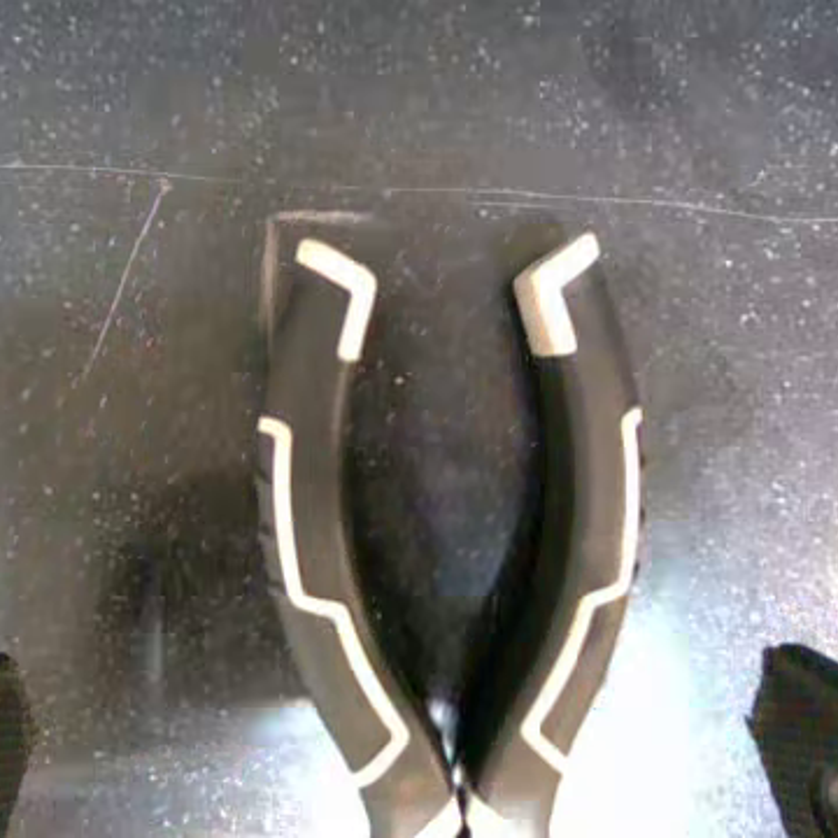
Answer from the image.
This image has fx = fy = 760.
How far is the pliers at (543, 678) in front of your fingers, counting only the gripper's forward direction in inches?

0.5

quick check: the pliers at (543, 678) left or right of the tool tip

right

